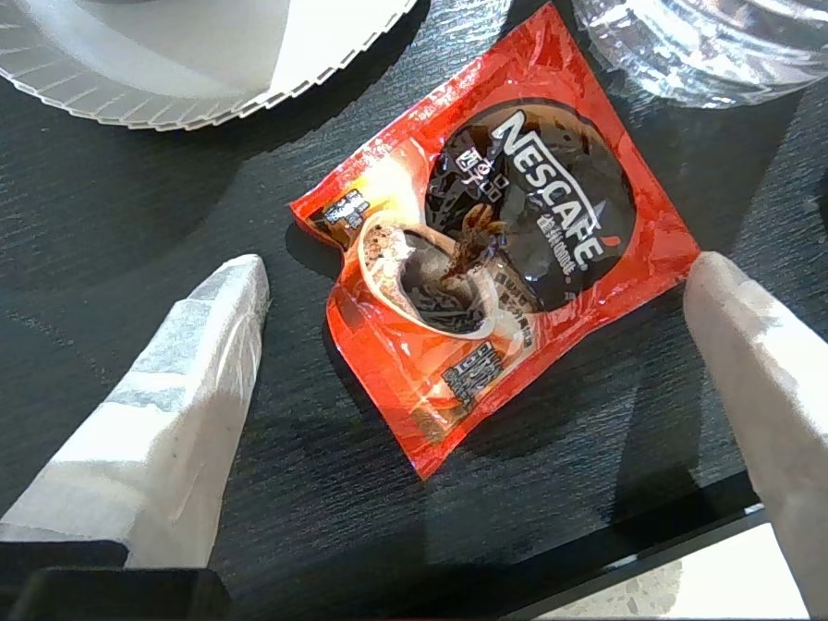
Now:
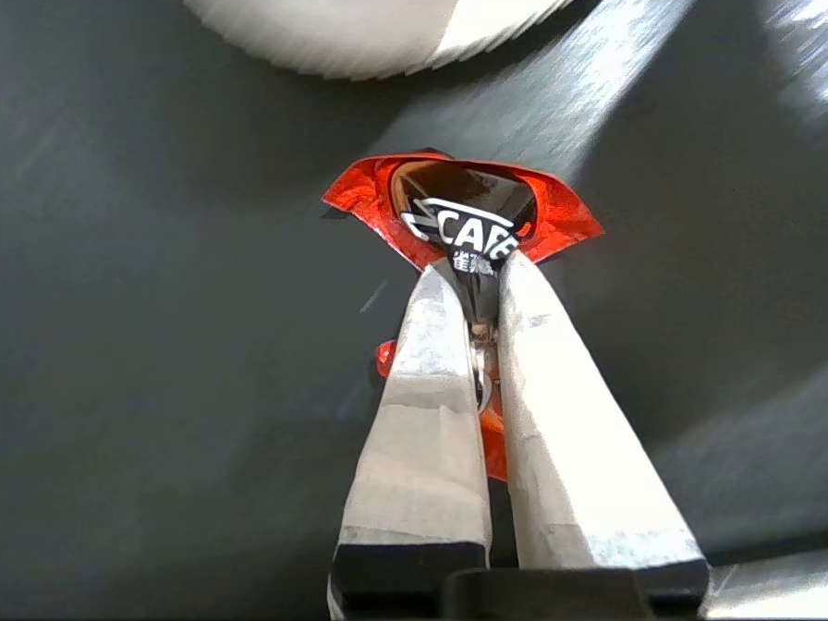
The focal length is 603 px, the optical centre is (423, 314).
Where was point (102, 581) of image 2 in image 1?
out of view
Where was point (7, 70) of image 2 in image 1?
out of view
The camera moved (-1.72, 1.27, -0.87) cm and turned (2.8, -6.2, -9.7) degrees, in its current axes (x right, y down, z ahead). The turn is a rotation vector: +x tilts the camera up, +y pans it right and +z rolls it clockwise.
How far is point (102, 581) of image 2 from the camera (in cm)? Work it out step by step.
In image 1: out of view, so can't triangulate
Estimated depth ≈ 15.0 cm
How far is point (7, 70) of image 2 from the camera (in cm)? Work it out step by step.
In image 1: out of view, so can't triangulate
Estimated depth ≈ 13.8 cm
